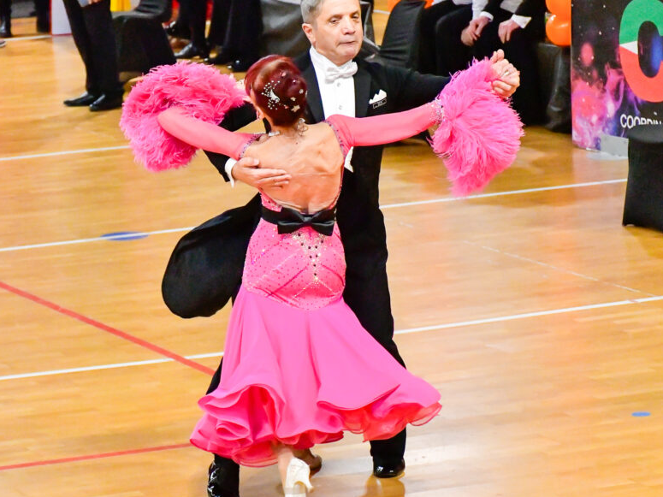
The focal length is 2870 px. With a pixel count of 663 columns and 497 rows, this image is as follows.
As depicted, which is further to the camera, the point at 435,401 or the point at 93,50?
the point at 93,50

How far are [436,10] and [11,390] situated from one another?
10717 mm

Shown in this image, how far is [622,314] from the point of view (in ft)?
40.1

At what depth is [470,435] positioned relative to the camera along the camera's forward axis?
9674 mm

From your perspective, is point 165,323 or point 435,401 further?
point 165,323

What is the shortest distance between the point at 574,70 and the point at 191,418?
9.29 meters

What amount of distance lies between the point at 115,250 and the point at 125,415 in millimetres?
4686

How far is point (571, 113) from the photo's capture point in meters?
19.5

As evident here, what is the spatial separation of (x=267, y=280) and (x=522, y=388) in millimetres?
2517

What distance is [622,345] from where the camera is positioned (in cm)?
1141

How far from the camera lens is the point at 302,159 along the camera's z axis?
26.5 ft

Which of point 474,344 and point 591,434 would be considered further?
point 474,344

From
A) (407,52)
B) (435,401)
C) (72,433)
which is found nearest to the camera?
(435,401)

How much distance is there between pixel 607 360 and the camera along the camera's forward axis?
11.1 meters

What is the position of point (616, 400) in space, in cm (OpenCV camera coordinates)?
(101, 54, 1019)

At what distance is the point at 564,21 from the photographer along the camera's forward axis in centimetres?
1929

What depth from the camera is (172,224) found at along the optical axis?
52.1 ft

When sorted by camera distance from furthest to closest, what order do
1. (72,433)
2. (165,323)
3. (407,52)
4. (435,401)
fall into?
(407,52) > (165,323) > (72,433) > (435,401)

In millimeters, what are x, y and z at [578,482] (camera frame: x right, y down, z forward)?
(754, 713, 8755)

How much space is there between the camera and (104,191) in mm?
17563

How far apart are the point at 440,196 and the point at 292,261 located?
8608 millimetres

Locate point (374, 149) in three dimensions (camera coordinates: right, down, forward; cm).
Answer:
(13, -30, 865)

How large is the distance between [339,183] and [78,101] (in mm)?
14994
